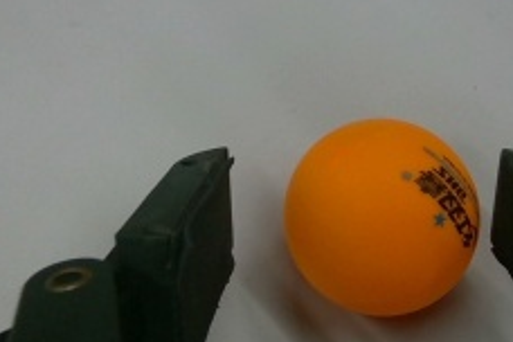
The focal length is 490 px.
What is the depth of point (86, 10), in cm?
14.4
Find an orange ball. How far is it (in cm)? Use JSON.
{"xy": [381, 205], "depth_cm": 8.4}
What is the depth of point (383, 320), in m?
0.110
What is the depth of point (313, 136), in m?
0.131
